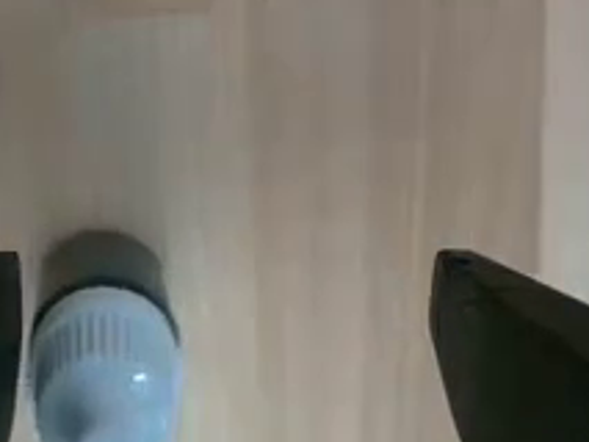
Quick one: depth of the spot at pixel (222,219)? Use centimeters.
13.2cm
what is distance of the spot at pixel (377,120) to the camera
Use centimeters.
13.3cm
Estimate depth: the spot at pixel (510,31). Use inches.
5.3in
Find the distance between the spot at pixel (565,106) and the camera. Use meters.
0.139m
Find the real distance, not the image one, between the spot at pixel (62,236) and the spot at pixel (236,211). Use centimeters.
2.6cm
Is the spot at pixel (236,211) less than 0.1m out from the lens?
nope
